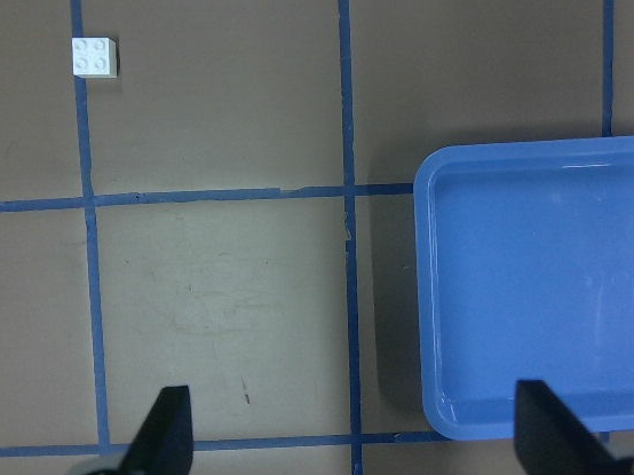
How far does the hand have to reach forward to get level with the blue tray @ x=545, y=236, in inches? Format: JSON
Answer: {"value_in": 13.4}
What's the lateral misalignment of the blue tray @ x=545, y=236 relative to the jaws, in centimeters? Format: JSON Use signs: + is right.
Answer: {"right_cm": 20.8}
